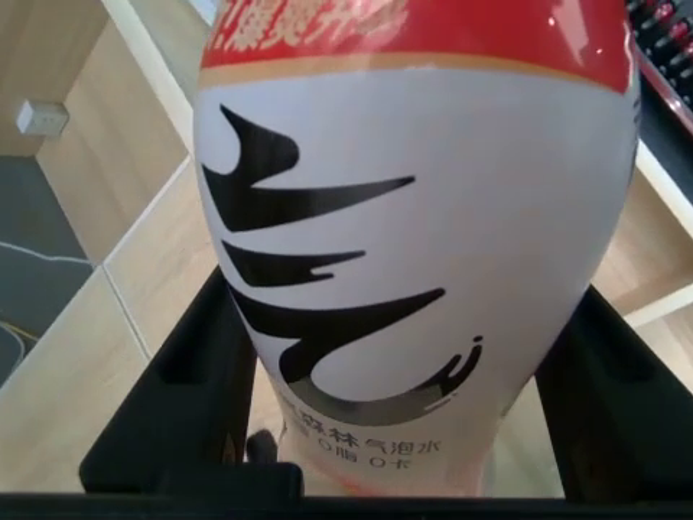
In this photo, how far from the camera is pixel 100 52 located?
1087 millimetres

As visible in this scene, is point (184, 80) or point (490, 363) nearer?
point (490, 363)

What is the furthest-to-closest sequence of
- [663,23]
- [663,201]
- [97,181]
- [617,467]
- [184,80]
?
[97,181]
[663,201]
[663,23]
[184,80]
[617,467]

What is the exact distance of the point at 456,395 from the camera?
0.080m

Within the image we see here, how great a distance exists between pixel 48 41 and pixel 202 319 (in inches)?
47.14

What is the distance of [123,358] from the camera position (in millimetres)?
375

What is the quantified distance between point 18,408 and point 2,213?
0.865 metres

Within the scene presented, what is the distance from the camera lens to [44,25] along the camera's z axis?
3.221 ft

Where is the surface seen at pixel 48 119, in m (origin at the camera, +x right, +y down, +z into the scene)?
(-0.710, -0.336, 1.147)

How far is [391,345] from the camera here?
0.072 meters

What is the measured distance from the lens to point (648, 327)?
58.6 centimetres

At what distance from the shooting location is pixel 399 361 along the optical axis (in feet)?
0.242

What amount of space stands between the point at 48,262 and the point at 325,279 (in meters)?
1.297

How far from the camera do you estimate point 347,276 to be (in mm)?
66

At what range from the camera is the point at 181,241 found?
0.306m

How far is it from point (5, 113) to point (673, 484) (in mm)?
1395

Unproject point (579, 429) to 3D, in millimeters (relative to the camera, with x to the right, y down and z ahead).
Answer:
(41, 30, 83)

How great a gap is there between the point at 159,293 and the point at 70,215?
3.614ft

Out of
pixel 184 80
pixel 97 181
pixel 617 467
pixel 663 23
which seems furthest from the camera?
pixel 97 181

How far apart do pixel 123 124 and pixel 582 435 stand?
3.875 ft

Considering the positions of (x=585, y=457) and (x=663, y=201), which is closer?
(x=585, y=457)

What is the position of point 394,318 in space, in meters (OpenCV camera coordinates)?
(0.007, 0.008, 0.068)

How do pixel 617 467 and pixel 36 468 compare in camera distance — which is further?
pixel 36 468
